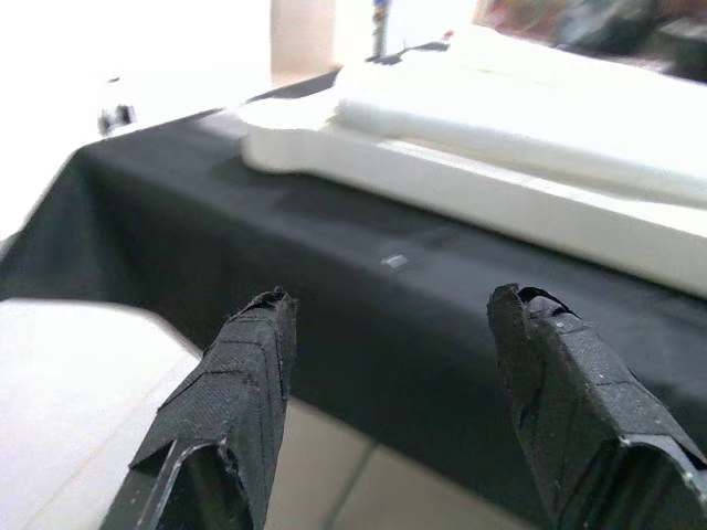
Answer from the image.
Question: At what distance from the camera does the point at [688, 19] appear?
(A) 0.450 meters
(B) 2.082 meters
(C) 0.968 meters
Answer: (C)

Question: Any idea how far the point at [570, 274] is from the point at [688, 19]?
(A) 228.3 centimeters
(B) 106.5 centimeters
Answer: (B)

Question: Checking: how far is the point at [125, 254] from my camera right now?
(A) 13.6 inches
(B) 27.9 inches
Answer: (A)

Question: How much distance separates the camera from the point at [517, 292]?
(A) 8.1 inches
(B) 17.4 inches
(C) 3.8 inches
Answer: (C)

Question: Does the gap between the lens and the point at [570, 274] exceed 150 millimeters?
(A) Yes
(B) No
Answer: (A)

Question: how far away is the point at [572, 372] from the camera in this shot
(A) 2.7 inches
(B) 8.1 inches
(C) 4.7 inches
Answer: (A)

